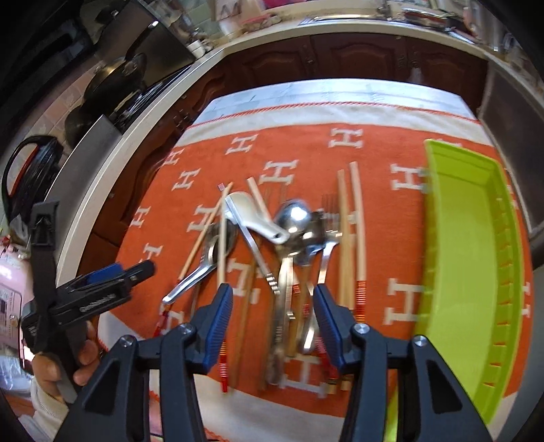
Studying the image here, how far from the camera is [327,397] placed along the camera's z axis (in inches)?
5.57

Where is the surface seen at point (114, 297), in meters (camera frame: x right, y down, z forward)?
(-0.136, 0.054, 0.134)

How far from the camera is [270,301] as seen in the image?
0.202 m

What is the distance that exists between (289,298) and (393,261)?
10.9 cm

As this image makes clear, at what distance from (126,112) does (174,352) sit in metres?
0.659

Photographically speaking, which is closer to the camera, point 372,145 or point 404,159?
point 404,159

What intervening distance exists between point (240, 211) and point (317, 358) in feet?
0.597

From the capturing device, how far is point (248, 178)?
26.7 cm

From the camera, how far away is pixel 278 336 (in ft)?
0.575

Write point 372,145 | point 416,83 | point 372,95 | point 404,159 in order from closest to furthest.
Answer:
point 404,159 → point 372,145 → point 372,95 → point 416,83

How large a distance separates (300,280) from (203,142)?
13.49 inches

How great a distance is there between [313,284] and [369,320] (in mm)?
65

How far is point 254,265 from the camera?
0.224m

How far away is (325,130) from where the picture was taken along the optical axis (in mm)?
287

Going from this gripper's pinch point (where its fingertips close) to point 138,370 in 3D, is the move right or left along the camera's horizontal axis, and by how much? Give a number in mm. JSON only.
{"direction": "left", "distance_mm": 54}

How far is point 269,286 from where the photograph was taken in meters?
0.210

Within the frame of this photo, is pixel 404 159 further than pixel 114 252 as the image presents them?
No

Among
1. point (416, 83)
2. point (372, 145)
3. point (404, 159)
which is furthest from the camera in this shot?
point (416, 83)

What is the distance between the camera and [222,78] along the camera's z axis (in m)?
0.639

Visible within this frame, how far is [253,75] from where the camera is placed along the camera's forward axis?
0.693 m

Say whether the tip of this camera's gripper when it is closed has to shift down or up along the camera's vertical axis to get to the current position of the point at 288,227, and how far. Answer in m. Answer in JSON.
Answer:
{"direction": "up", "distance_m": 0.044}

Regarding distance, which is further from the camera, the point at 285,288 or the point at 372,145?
the point at 372,145

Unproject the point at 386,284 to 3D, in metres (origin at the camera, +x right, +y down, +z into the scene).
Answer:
(0.108, 0.048, 0.173)

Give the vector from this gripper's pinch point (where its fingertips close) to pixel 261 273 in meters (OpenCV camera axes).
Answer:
(-0.013, 0.005, 0.090)

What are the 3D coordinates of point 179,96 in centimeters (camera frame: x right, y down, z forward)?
(-27.0, -40.1, 46.2)

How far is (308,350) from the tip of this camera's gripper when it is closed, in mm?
81

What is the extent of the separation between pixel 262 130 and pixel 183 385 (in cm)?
36.6
